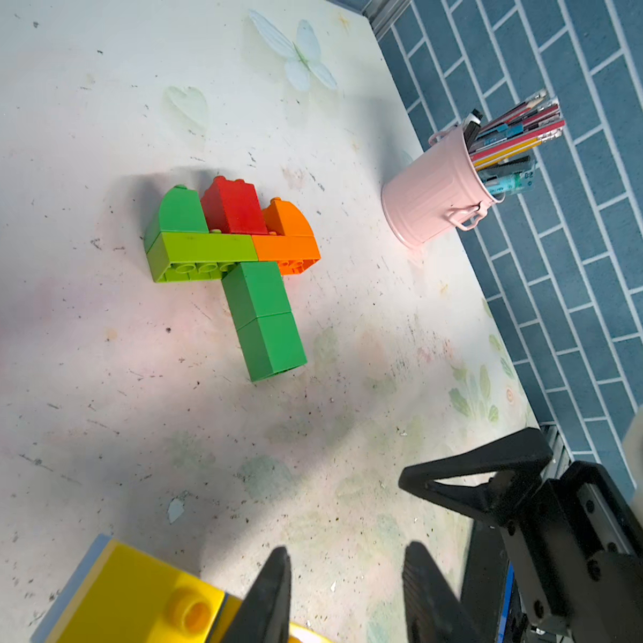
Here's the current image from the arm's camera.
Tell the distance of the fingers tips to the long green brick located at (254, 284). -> Around 19.8 centimetres, I'd say.
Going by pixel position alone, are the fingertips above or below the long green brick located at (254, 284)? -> The fingertips appear below the long green brick located at (254, 284) in the picture.
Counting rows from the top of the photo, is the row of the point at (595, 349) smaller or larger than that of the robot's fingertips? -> The row number is smaller for the point at (595, 349).
